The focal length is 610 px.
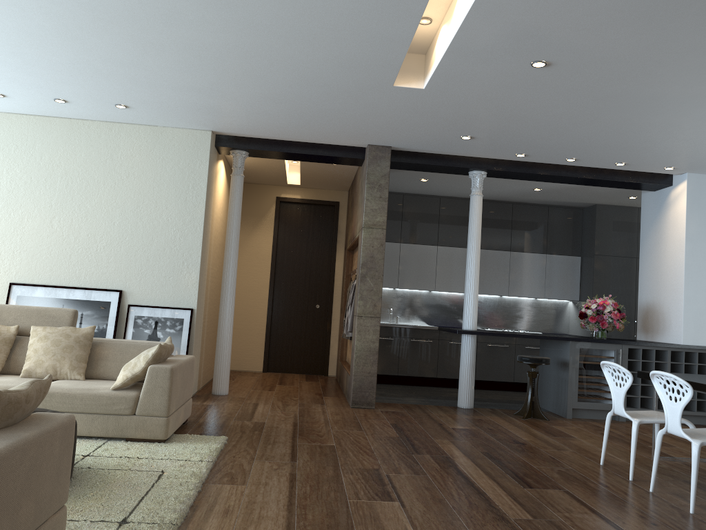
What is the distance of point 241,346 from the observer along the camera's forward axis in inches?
380

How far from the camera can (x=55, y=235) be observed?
6.68m

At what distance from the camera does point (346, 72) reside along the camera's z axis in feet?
16.1

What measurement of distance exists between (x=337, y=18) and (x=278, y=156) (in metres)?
3.60

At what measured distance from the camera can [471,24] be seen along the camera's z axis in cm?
397

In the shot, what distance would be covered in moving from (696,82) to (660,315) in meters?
3.85

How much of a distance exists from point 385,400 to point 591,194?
4.34 meters

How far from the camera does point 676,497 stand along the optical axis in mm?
4061

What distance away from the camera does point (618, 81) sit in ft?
15.5

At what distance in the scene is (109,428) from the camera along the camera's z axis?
14.7ft

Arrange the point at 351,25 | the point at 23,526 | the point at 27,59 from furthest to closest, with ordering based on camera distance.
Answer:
the point at 27,59
the point at 351,25
the point at 23,526

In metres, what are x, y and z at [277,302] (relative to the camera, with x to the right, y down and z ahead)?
(-1.21, 0.60, 9.83)

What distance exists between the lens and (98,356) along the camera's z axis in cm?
508

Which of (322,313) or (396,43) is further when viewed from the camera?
(322,313)

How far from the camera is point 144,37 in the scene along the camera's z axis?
4517 millimetres

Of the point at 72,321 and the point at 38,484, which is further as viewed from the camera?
the point at 72,321

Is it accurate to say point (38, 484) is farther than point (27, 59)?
No

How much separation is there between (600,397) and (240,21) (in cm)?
570

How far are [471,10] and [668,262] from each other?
205 inches

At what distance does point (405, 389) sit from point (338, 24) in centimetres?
580

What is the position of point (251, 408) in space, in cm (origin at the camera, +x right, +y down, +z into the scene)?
(-105, 149, 635)

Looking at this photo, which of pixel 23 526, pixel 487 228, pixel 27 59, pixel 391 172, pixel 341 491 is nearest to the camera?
pixel 23 526

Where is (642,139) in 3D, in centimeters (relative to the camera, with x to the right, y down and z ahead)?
(291, -127, 616)
